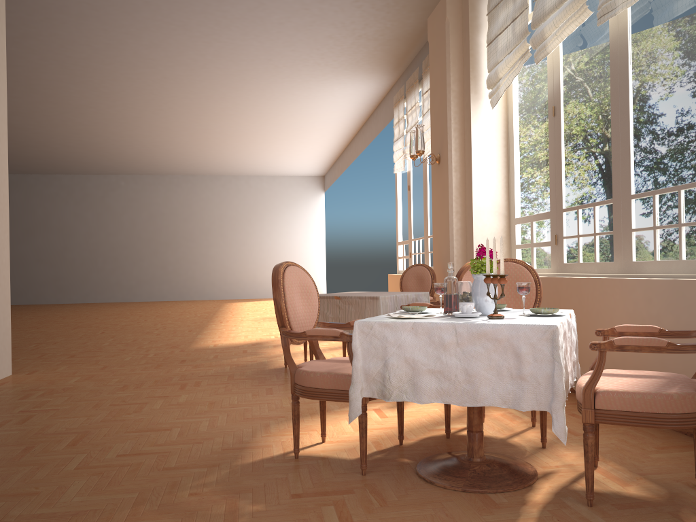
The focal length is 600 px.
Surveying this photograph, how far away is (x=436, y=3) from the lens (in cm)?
711

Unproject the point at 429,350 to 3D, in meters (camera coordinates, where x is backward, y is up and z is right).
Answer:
(-2.28, -0.31, 0.31)

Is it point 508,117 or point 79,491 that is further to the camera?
point 508,117

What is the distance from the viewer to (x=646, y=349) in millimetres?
2112

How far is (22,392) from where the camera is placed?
15.0 feet

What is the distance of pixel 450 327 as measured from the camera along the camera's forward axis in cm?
225

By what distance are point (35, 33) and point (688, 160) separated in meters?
7.79

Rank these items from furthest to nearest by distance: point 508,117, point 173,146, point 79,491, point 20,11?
point 173,146 → point 20,11 → point 508,117 → point 79,491

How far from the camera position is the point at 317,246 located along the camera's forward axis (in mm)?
19900

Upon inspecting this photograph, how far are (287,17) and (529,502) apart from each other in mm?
6659

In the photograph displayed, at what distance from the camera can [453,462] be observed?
2578mm

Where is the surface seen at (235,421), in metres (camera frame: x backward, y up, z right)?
(-3.57, -0.90, -0.67)

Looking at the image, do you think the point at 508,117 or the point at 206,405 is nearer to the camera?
the point at 206,405

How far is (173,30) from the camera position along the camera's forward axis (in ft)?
25.4

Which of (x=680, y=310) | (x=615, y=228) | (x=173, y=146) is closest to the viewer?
(x=680, y=310)

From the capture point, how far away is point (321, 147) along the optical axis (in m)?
15.3

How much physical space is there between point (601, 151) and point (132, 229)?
1716 centimetres

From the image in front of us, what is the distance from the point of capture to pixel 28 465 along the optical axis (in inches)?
110

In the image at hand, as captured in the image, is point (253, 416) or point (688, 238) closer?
point (688, 238)

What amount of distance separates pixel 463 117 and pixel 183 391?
3.47m

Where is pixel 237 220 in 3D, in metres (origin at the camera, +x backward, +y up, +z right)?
(-19.49, 1.55, -3.57)

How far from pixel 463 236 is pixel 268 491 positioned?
3.71m

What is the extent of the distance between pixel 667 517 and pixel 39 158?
17221 millimetres
